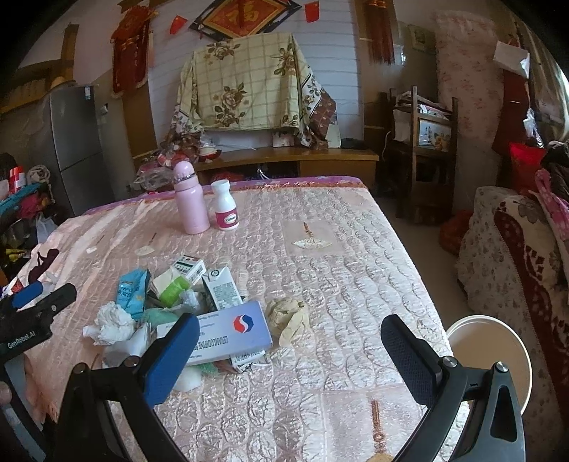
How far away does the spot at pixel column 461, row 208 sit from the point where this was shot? 1.150 m
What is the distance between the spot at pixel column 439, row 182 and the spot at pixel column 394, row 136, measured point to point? 0.468 m
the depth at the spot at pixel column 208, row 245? 0.433 m
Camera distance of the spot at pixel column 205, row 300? 0.247 m
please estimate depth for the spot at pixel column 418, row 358 0.066 m
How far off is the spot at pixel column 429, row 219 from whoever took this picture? 1.247 m
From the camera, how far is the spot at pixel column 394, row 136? 1.320 m
